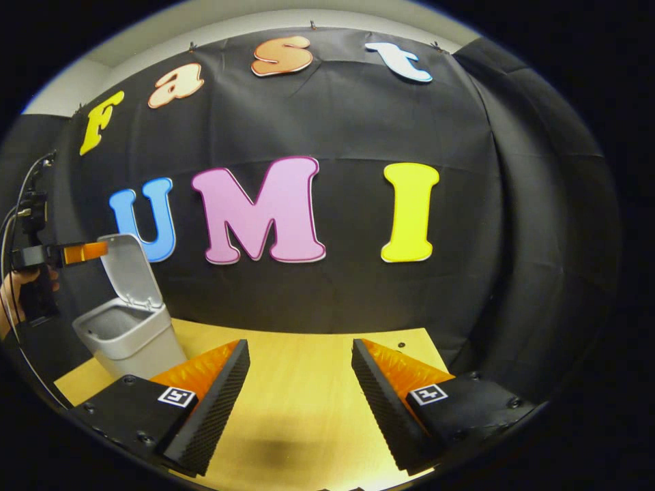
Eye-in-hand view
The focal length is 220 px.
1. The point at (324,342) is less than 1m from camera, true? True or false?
true
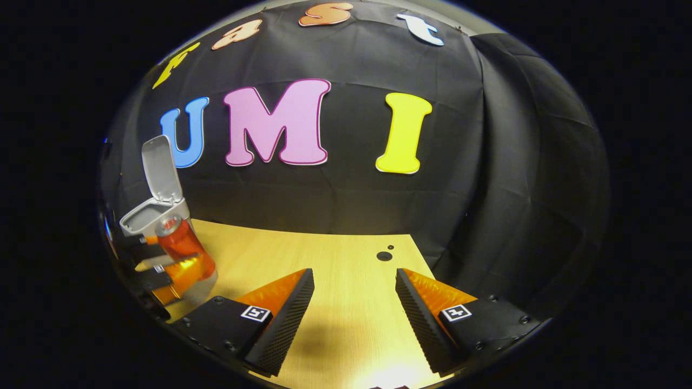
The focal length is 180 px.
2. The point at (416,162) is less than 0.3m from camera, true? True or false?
false
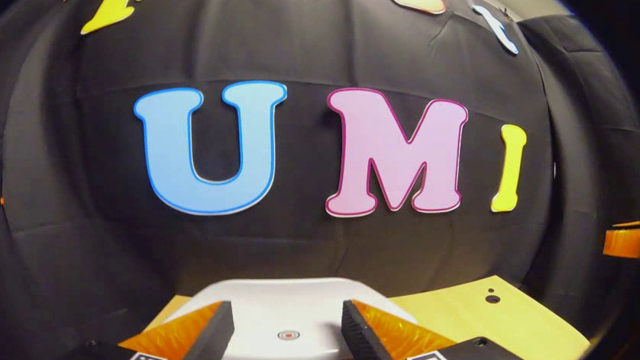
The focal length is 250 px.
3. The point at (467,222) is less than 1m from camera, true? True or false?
true
